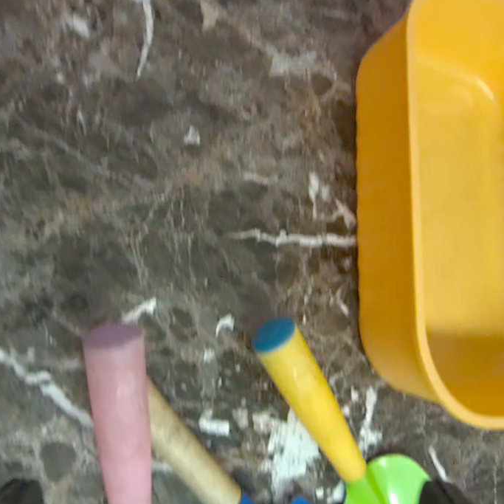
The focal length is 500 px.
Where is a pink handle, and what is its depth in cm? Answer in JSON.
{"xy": [114, 346], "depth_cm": 21.6}
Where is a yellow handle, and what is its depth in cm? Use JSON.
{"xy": [280, 346], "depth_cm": 24.7}
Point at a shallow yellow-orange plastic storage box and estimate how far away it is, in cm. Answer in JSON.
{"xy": [482, 229], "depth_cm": 36.7}
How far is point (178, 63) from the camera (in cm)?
28.9
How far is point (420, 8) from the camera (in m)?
0.298
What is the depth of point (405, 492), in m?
0.303
